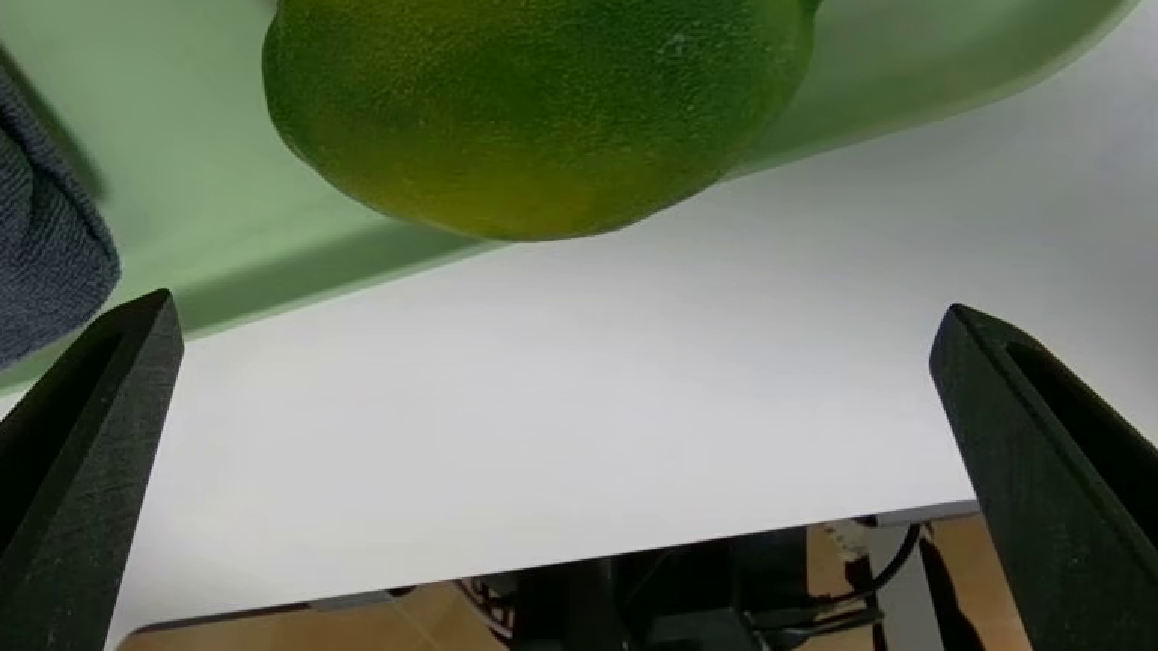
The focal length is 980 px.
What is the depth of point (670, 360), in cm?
24.6
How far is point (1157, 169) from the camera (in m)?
0.190
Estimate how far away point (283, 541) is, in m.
0.334
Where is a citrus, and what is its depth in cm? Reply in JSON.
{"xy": [538, 29], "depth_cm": 12.3}
